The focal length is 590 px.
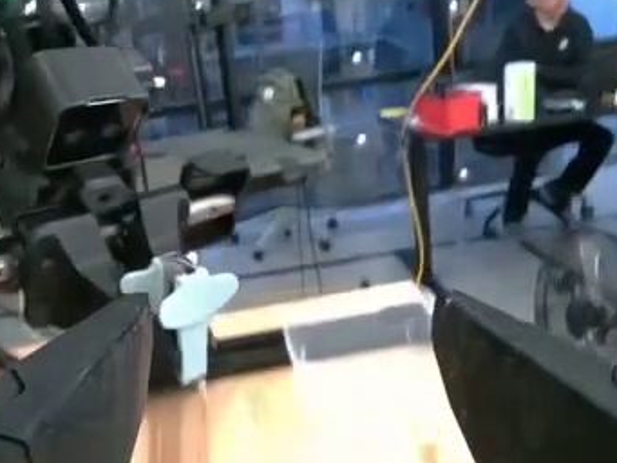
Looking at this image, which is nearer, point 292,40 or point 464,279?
point 464,279

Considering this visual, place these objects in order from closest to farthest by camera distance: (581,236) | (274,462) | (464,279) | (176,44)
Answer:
(274,462) < (176,44) < (581,236) < (464,279)

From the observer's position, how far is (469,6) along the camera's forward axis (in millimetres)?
3891

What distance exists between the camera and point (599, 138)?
2.944 metres

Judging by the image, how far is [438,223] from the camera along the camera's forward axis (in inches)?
143.34

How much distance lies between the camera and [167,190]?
0.289 m

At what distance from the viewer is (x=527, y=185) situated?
3.197 metres

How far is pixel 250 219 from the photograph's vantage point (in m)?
3.831

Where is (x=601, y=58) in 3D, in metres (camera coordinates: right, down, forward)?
(1.270, -0.758, 2.663)

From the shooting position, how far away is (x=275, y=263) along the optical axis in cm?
339.0

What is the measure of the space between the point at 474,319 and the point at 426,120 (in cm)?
257.6

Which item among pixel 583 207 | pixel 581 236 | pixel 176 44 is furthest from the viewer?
pixel 583 207

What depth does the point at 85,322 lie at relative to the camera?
0.287 feet

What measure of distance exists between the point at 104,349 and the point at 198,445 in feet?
2.051

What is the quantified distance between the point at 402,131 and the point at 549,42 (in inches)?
35.04

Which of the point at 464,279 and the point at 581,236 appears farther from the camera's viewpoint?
the point at 464,279

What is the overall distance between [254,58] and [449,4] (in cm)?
131.8

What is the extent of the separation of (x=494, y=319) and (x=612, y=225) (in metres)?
3.790

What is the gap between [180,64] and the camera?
1247 millimetres

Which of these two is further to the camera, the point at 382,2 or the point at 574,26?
the point at 382,2

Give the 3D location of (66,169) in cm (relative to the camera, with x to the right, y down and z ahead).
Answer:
(-11.3, -2.9, 26.1)

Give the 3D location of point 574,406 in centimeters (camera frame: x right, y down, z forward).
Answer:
(3.1, 2.0, 7.2)

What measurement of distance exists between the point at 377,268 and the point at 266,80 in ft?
4.261
